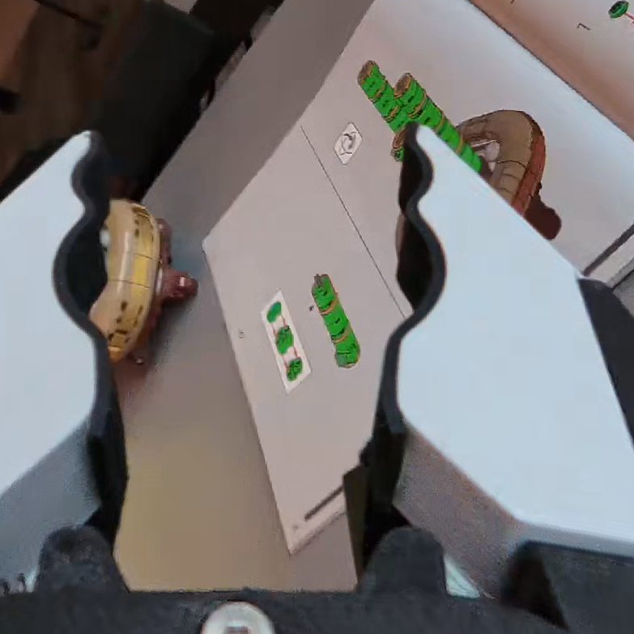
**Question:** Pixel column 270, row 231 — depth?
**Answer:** 33.1 cm

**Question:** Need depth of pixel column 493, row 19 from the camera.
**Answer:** 24.9 cm

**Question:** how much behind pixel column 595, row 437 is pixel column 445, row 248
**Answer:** 2.2 cm

